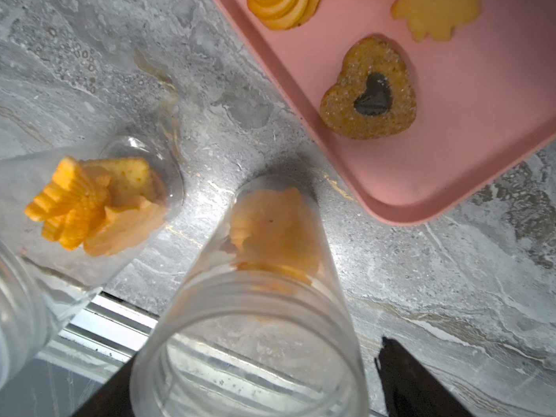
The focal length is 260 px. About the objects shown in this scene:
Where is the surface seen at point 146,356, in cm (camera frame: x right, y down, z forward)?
(-3.4, 3.6, 6.8)

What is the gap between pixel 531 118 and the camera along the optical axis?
0.509 feet

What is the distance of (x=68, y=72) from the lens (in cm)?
16.2

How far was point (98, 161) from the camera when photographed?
15.2 centimetres

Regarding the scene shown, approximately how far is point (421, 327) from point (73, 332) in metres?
0.29

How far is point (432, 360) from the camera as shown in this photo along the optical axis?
21.8 cm

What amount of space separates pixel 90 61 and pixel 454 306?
0.961ft

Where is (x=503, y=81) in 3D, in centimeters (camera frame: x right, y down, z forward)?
(12.7, -6.6, 15.0)

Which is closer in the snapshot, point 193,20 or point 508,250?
point 193,20

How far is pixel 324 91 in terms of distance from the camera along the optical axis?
0.16 m

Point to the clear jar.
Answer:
(251, 334)

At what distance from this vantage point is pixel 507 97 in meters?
0.15

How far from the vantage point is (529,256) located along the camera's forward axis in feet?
0.61

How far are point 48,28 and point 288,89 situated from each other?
0.485 ft

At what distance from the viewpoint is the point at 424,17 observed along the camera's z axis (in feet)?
0.43

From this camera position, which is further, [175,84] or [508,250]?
[508,250]

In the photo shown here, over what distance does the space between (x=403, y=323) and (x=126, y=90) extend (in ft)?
0.82

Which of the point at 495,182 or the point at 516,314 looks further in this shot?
the point at 516,314
